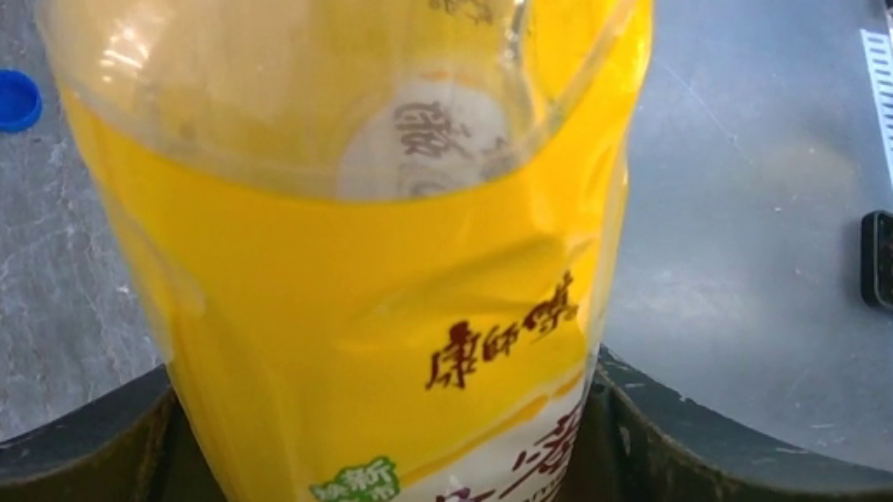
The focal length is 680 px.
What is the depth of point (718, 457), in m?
0.073
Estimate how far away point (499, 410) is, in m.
0.057
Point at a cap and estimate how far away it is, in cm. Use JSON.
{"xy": [6, 98], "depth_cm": 35.2}
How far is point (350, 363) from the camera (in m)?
0.051
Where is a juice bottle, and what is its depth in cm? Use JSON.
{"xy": [416, 297], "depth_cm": 4.9}
